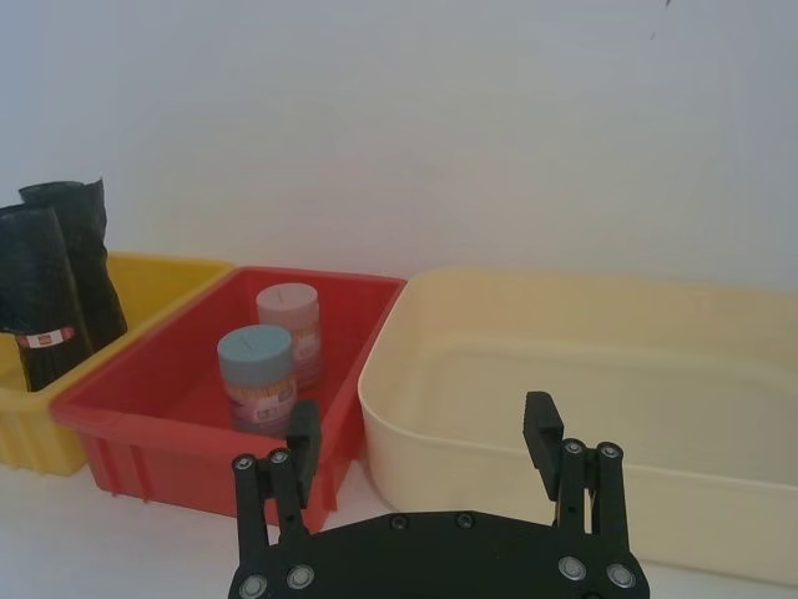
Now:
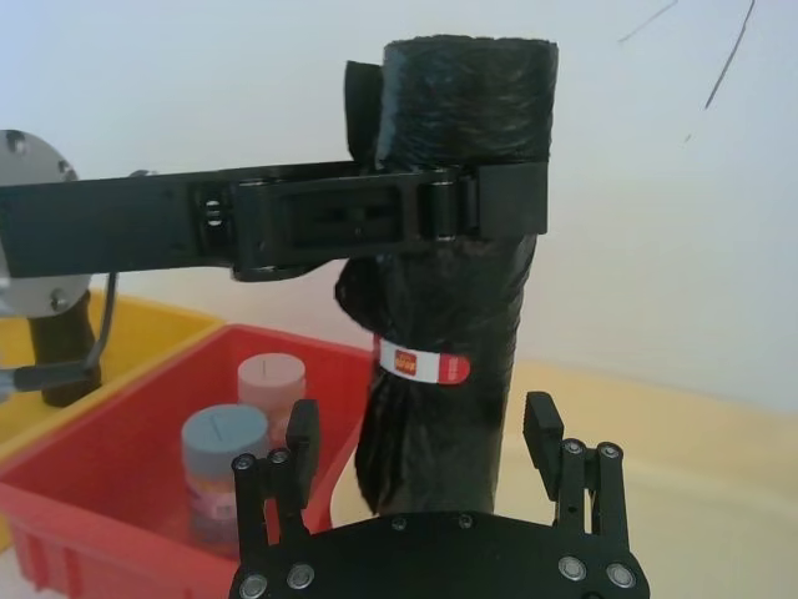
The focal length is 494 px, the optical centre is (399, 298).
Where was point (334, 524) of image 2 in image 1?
[362, 406]
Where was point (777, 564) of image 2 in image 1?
[754, 415]
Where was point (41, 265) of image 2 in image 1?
moved
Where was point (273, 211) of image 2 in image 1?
moved
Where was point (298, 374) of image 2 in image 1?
[311, 299]
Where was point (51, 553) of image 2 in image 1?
[122, 459]
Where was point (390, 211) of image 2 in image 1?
moved
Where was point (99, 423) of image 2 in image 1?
[139, 356]
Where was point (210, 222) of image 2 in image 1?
moved
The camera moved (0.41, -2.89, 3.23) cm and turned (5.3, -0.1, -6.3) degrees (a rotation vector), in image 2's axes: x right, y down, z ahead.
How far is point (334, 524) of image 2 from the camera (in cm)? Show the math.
In image 1: (362, 406)
Lens distortion: small
With the camera's turn undone = (362, 406) rotated by (-5.3, 0.1, 6.3) degrees = (348, 450)
Shift in y = 450 - 524 = -74 px
Pixels from centre = 450 - 298 = 152 px
Depth = (focal length * move down - pixels from centre * move ahead) / shift = (494 * (-2.89) - 152 * 3.23) / (-74) = (-1427.66 - 490.96) / (-74) = -1918.62 / (-74) = 25.9 cm
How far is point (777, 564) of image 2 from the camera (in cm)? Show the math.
In image 1: (754, 415)
Lens distortion: small
With the camera's turn undone = (754, 415) rotated by (-5.3, 0.1, 6.3) degrees = (748, 505)
Shift in y = 505 - 564 = -59 px
Pixels from centre = 505 - 298 = 207 px
Depth = (focal length * move down - pixels from centre * move ahead) / shift = (494 * (-2.89) - 207 * 3.23) / (-59) = (-1427.66 - 668.61) / (-59) = -2096.27 / (-59) = 35.5 cm
